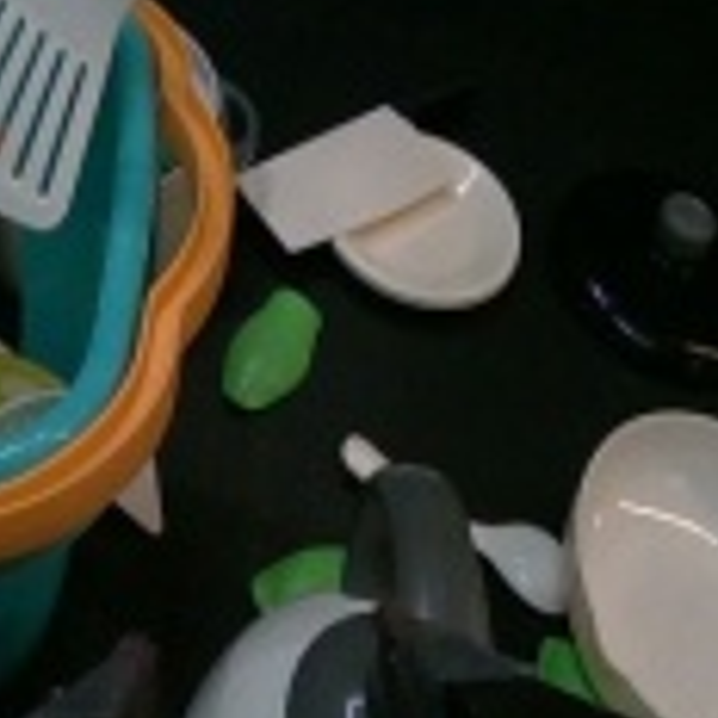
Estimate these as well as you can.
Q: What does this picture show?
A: A blurry view of kitchen-type items, including white dishes, a slotted utensil and some green objects, spread on a dark surface around a teal and orange tub.
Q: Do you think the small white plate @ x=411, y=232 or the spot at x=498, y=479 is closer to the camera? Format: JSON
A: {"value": "spot at x=498, y=479"}
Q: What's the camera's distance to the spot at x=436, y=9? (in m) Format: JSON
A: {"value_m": 0.603}
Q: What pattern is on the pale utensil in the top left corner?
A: Long parallel slots
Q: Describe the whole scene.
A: Various items lie on a dark surface, with a teal tub with an orange rim on the left holding a pale slotted utensil and other things. A small white dish with a flat white piece resting on it is near the top, and a larger pale bowl is at the lower right. Green objects and a white spoon-like item are scattered around, with a grey and white device partly in view at the bottom.
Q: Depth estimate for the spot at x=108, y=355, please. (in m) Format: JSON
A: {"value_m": 0.228}
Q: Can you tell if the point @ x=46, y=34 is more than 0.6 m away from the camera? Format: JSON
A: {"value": false}
